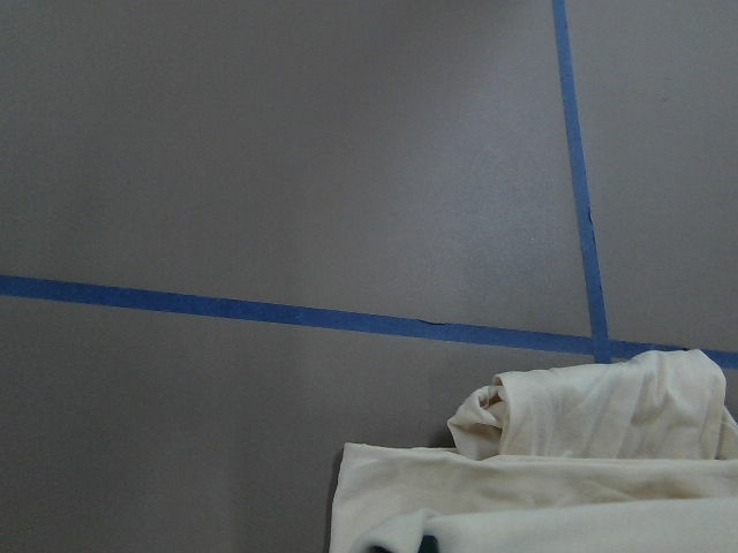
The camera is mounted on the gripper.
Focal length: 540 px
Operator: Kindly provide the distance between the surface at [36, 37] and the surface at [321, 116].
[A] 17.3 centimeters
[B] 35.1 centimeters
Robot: [A]
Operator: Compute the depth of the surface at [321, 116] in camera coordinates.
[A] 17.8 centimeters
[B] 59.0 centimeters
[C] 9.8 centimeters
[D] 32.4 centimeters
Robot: [D]
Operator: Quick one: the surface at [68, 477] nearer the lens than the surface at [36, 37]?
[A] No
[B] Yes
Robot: [B]
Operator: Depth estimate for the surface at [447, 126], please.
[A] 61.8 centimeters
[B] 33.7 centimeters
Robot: [B]
